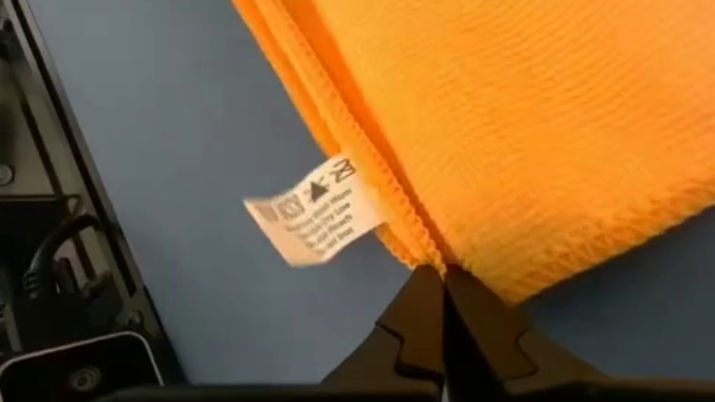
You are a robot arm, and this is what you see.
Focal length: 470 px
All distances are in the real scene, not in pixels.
Measured point to point, the spot at pixel (149, 61) and the spot at pixel (473, 302) are 172 millimetres apart.
Comparing how far the spot at pixel (653, 111) and the white tag near (309, 209) are from the camera, the nearer is the spot at pixel (653, 111).
The camera sees the spot at pixel (149, 61) at a depth of 197 millimetres.
